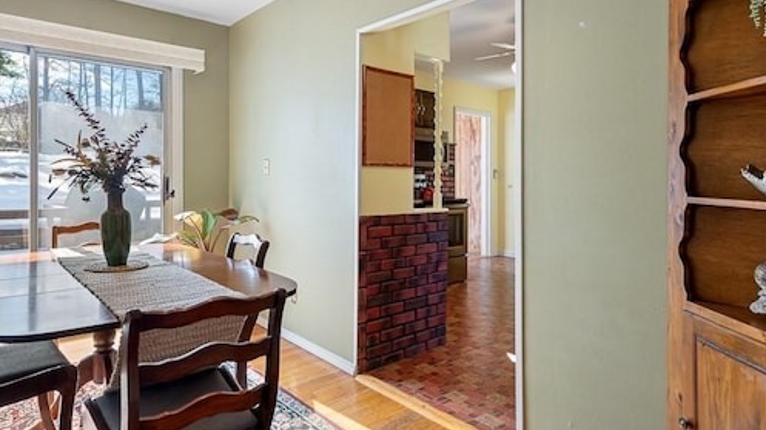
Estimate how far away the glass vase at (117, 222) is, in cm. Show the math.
Edge pixels: (116, 187), (115, 267)
Actual size ≈ 35.8 cm
Apparent size = √((116 - 115)² + (267 - 187)²) = 80 px
Focal length ≈ 460 px
Depth = focal length × actual size / apparent size = 460 × 35.8 / 80 = 205.8 cm
